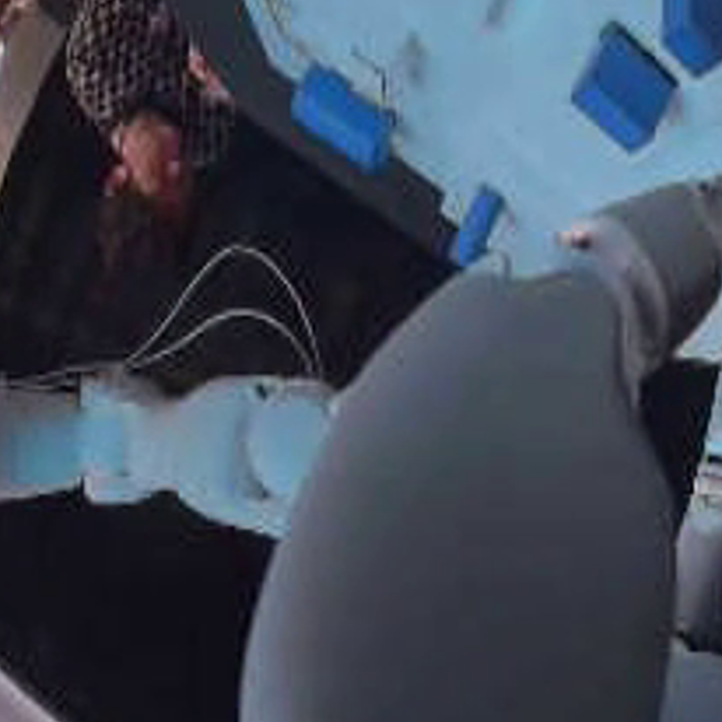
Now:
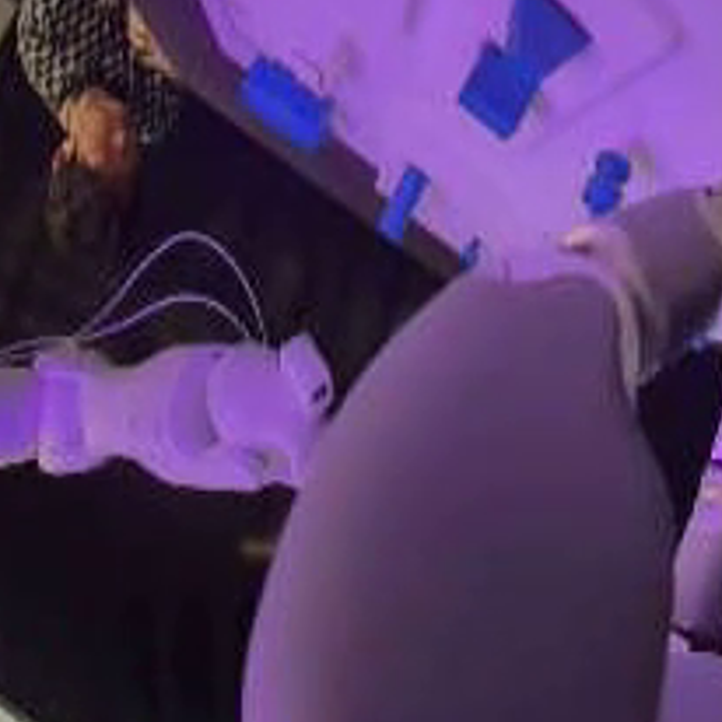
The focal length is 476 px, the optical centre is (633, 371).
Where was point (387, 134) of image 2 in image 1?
[456, 152]
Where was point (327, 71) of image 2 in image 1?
[391, 76]
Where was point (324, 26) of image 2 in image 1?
[388, 22]
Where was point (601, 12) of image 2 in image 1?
out of view
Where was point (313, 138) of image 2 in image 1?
[371, 158]
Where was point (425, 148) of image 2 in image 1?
[505, 167]
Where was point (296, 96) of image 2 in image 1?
[352, 109]
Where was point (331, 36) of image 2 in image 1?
[397, 34]
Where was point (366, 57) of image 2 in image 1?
[439, 59]
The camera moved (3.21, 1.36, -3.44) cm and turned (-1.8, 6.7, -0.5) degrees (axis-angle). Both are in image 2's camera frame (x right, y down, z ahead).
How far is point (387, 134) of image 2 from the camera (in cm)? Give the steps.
Match in image 1: (456, 152)
Lens distortion: too large to triangulate
Estimated depth ≈ 27.0 cm
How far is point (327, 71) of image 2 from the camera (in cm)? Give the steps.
Match in image 1: (391, 76)
Lens distortion: too large to triangulate
Estimated depth ≈ 18.4 cm
